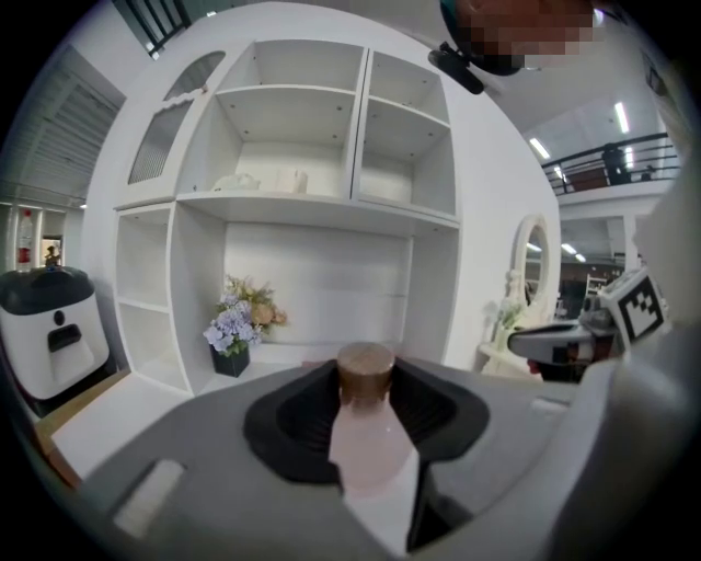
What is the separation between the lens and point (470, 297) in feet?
2.269

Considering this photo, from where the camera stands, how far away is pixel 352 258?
0.568 metres

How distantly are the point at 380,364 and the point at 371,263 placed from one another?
0.503 metres

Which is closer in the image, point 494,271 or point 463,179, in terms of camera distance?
point 463,179

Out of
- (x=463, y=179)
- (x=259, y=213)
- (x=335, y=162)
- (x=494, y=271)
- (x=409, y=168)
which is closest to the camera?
(x=259, y=213)

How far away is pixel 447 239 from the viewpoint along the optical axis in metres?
0.416

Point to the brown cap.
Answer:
[365, 369]

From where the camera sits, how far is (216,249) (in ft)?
1.401

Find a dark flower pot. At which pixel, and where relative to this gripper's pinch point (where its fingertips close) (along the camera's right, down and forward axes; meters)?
(231, 361), offset (-0.376, 0.194, 0.288)

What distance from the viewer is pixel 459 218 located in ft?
1.190

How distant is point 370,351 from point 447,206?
449 mm

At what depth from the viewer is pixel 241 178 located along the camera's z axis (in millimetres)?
341

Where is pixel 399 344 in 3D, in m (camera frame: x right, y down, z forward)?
(0.179, 0.263, 0.621)

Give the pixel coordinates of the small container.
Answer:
(367, 432)

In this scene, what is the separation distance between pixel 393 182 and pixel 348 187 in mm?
341

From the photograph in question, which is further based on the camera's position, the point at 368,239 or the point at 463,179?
the point at 463,179

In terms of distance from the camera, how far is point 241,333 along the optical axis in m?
0.348

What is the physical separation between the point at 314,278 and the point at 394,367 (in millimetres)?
485

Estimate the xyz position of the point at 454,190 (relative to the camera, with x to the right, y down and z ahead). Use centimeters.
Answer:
(25.9, -23.2, 36.1)

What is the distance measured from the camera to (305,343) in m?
0.558
